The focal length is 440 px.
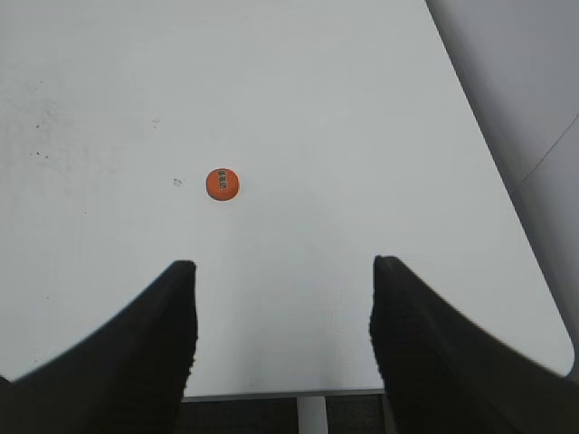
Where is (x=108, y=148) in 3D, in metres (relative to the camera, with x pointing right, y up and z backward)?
(-0.171, 0.048, -0.416)

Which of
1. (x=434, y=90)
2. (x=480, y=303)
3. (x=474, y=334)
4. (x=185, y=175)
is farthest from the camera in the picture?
(x=434, y=90)

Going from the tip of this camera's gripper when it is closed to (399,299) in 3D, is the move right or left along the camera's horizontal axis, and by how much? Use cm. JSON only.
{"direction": "right", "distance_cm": 2.5}

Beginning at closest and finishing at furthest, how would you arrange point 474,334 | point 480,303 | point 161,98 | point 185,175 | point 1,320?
point 474,334 → point 1,320 → point 480,303 → point 185,175 → point 161,98

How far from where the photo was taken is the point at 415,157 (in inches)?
17.49

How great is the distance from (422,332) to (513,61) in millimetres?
484

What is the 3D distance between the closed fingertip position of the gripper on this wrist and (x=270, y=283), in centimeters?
23.4

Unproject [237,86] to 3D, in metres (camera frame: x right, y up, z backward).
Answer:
(-0.059, 0.124, -0.483)

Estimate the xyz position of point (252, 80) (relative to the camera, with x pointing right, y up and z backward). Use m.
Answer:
(-0.043, 0.132, -0.491)

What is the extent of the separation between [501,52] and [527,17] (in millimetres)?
45

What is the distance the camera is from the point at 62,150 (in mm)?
410

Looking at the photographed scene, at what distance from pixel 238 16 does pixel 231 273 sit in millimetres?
354

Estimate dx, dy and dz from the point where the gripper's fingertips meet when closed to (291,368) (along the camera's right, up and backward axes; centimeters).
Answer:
(0.1, -9.3, -19.4)

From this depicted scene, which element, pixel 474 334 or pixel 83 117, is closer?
pixel 474 334

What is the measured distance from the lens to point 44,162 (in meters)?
0.400

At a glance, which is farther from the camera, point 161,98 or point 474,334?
point 161,98

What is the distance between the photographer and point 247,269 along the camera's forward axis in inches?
14.01

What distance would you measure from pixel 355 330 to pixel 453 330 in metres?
0.264

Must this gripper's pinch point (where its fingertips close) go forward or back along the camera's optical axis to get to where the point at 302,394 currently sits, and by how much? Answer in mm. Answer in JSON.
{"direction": "forward", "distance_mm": 188}

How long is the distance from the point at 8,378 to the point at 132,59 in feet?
1.111

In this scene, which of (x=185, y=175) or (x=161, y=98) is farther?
(x=161, y=98)

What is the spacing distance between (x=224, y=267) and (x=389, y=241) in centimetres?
14.2

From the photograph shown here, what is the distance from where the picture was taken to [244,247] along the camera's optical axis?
0.368 m

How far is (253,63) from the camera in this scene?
0.508 m

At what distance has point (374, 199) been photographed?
0.409 meters

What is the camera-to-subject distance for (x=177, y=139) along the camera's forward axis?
1.413ft

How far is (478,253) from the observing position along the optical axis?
38.5cm
